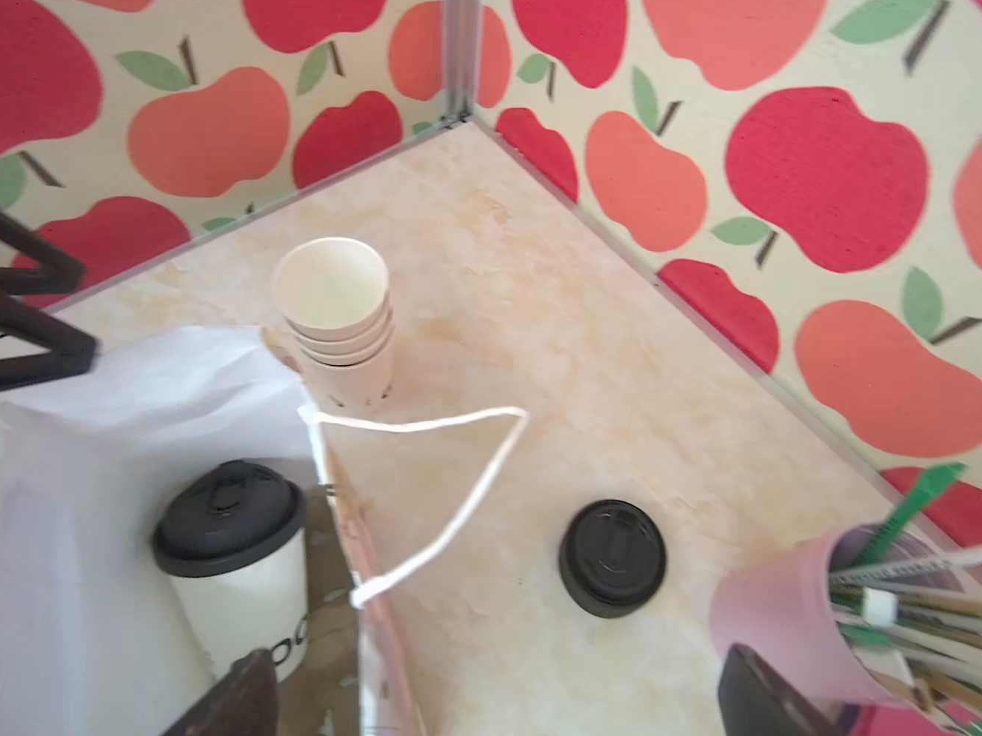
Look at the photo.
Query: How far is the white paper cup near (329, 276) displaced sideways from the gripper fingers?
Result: Left by 140 millimeters.
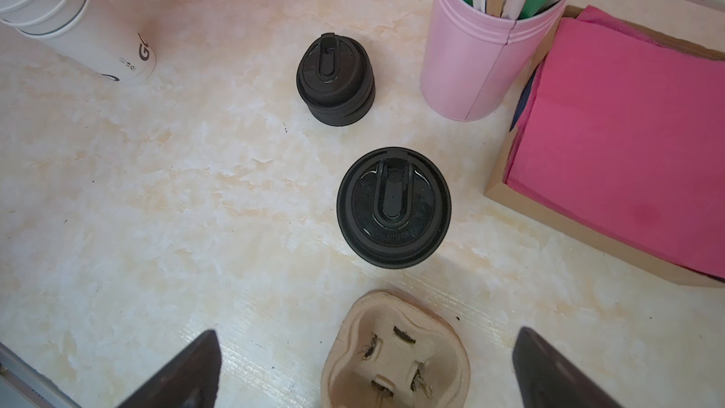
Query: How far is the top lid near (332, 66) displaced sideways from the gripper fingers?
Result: Left by 36 millimeters.
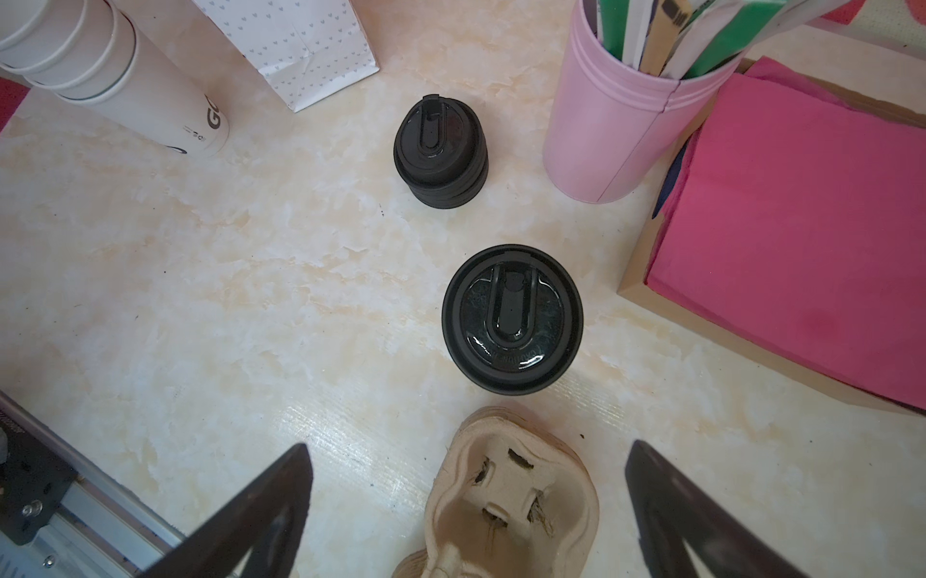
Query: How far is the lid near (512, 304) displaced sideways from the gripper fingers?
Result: Right by 28 millimeters.
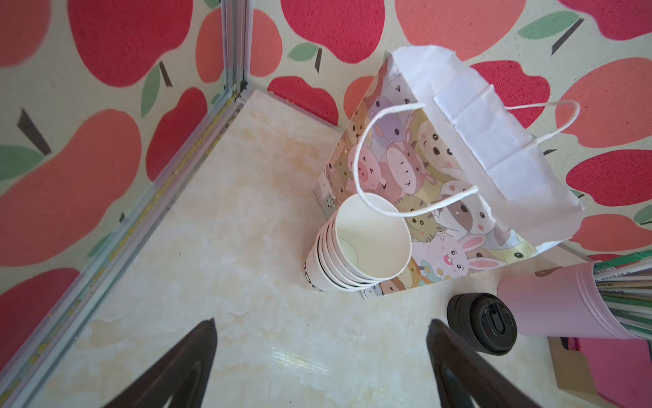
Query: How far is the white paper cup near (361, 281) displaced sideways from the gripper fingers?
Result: Right by 41 millimeters.
